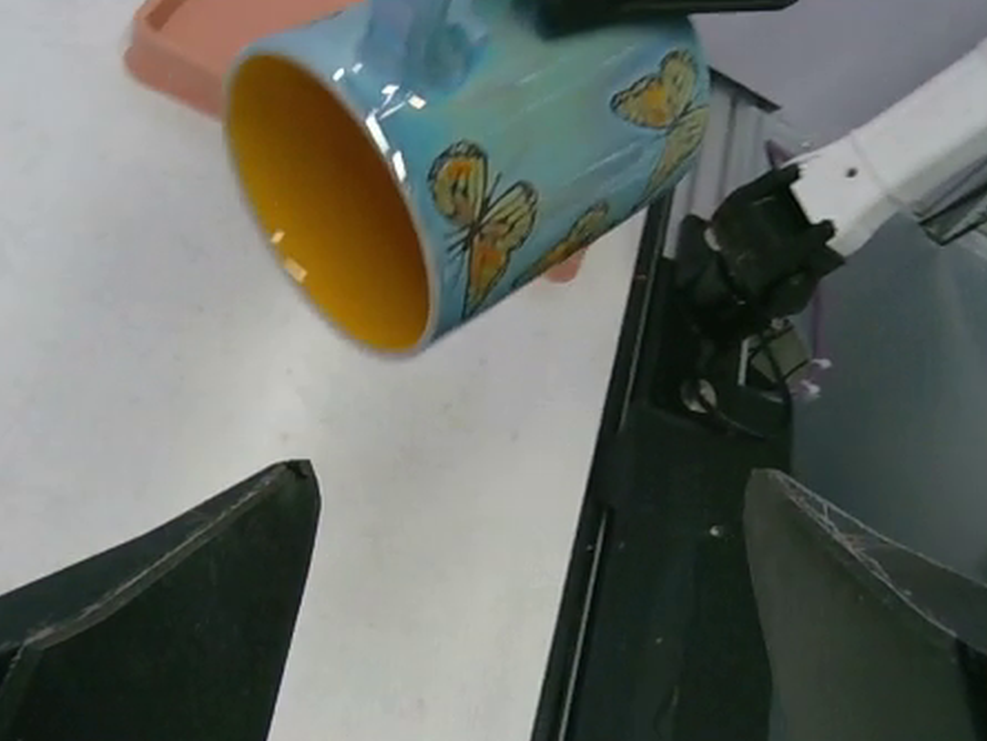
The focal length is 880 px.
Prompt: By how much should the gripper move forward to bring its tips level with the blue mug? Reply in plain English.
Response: For the fingertips to be even with the blue mug, the arm must advance 2.8 in.

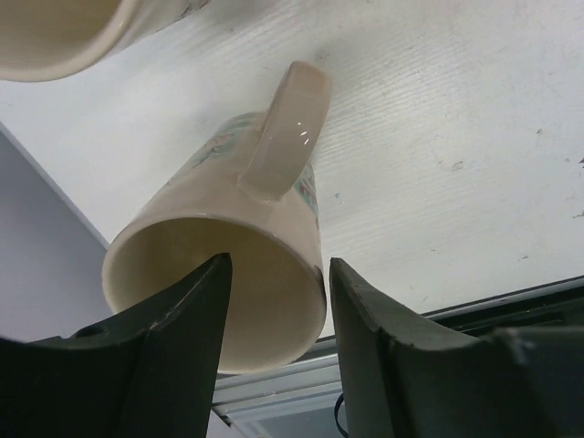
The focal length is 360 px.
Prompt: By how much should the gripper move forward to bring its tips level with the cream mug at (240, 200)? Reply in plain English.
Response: For the fingertips to be even with the cream mug at (240, 200), the arm must advance 0.3 in.

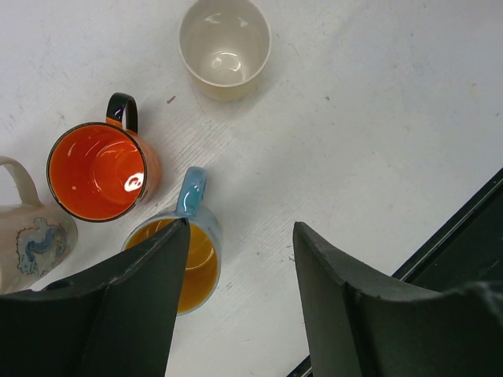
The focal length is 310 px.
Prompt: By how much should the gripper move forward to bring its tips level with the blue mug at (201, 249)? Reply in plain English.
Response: For the fingertips to be even with the blue mug at (201, 249), the arm must advance 3.8 in.

